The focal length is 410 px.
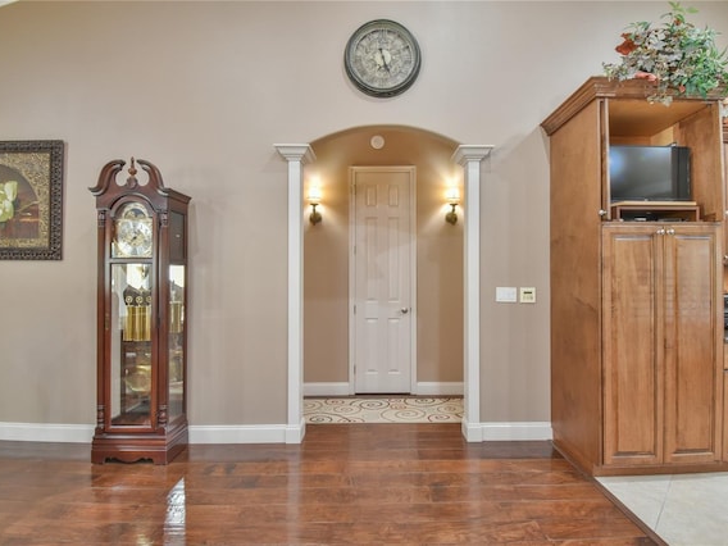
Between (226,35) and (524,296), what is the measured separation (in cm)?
321

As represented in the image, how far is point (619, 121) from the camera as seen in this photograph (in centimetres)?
302

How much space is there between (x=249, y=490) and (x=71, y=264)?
2.32 m

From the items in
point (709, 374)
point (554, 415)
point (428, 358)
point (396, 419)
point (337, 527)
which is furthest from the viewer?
point (428, 358)

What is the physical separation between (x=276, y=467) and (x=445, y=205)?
126 inches

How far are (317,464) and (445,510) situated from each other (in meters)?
1.00

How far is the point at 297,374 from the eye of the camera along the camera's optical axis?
133 inches

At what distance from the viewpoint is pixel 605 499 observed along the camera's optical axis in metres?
2.43

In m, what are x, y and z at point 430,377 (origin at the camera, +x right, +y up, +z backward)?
(0.76, -1.20, -4.73)

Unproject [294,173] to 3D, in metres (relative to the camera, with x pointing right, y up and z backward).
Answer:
(-0.56, 0.80, -3.35)

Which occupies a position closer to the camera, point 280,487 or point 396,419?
point 280,487

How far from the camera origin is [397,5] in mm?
3327

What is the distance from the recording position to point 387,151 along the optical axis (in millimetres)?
4646

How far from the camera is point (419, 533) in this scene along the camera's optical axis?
7.02 feet

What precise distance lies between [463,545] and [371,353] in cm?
282

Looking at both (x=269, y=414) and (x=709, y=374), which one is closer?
(x=709, y=374)

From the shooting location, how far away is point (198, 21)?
3.37m

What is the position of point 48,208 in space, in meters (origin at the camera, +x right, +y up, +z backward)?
(-2.53, 0.52, -3.42)

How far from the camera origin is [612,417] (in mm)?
2598

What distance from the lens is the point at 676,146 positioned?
2.83 metres

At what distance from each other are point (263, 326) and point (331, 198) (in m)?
1.98

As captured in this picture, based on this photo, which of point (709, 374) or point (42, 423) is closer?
point (709, 374)

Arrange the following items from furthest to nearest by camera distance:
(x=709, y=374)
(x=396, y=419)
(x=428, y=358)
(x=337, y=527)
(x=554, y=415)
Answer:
(x=428, y=358) → (x=396, y=419) → (x=554, y=415) → (x=709, y=374) → (x=337, y=527)
